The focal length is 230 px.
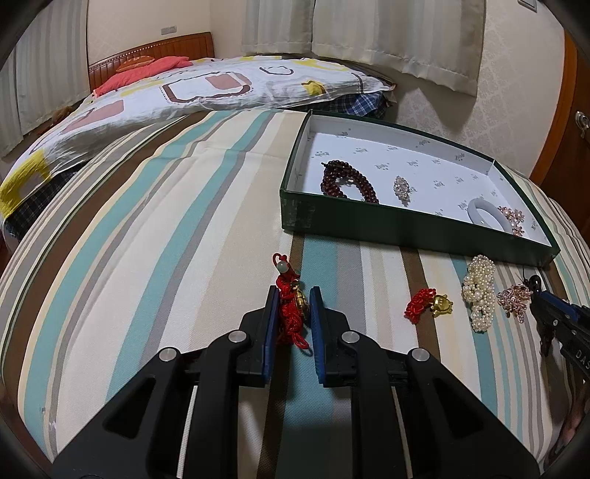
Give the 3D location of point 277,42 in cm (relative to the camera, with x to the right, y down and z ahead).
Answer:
(-10.5, -117.3, 98.6)

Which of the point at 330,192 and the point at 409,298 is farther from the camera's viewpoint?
the point at 330,192

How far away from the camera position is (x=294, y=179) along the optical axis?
0.630 ft

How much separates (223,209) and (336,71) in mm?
862

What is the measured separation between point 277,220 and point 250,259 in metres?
0.042

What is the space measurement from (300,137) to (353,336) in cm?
20.5

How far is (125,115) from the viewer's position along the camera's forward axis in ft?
1.172

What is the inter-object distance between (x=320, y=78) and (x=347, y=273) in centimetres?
78.3

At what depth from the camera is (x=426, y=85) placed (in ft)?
2.232

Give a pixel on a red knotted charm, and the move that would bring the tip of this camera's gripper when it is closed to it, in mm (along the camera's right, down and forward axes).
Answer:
[291, 310], offset (-1, 1, -23)

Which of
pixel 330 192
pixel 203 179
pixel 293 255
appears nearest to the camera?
pixel 293 255

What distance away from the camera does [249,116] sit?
0.347 m

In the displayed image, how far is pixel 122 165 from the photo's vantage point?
244 mm

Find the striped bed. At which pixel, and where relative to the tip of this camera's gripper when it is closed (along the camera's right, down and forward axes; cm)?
(155, 206), offset (-12.9, -6.3, 5.1)

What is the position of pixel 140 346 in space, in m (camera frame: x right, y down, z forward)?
(-0.090, 0.063, 0.099)

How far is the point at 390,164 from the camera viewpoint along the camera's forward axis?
254 millimetres

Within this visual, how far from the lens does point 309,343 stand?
0.110 m

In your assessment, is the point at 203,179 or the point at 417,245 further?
the point at 203,179

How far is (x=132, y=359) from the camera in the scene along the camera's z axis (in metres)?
0.092
